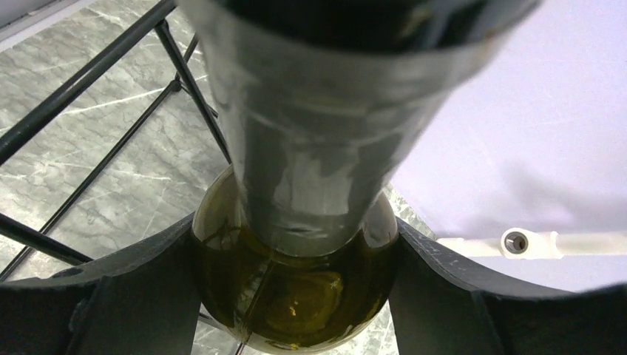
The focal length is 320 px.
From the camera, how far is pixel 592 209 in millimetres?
369

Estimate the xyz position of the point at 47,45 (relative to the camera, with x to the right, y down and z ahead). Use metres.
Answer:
(-0.225, -0.114, 0.268)

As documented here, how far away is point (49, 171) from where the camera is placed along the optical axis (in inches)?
10.01

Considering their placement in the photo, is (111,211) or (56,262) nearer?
(56,262)

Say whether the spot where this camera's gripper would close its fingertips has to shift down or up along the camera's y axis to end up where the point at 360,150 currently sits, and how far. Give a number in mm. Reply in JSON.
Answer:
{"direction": "up", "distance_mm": 23}

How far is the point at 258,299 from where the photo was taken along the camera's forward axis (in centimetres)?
9.8

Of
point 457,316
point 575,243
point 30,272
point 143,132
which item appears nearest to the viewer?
point 457,316

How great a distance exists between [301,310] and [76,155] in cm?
26.6

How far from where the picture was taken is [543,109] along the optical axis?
309 mm

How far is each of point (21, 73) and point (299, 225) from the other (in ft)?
1.00

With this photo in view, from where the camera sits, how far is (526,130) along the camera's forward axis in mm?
335

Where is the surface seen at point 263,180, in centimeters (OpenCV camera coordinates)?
(-1.1, 0.0, 7.0)

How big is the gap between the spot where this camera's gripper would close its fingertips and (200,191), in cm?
20.4

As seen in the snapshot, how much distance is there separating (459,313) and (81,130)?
31.6 centimetres

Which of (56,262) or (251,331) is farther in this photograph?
(56,262)

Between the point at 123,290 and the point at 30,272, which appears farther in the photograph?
the point at 30,272

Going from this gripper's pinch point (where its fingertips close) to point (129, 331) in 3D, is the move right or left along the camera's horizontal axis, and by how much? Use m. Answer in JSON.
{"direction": "left", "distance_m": 0.037}

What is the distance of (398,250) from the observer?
112 millimetres

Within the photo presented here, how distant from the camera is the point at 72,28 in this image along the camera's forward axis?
281 millimetres

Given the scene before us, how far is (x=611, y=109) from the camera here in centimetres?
28.2

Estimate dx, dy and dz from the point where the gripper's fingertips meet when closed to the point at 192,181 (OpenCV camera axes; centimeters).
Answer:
(-11.4, -1.5, 17.0)

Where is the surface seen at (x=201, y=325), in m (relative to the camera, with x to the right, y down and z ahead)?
(-0.105, 0.138, 0.300)

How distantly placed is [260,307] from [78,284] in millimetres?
50

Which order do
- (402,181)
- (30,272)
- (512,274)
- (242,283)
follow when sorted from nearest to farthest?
(242,283) → (30,272) → (402,181) → (512,274)

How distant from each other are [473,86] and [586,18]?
98 mm

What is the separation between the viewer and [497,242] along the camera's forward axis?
1.445 feet

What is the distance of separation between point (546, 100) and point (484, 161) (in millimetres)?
104
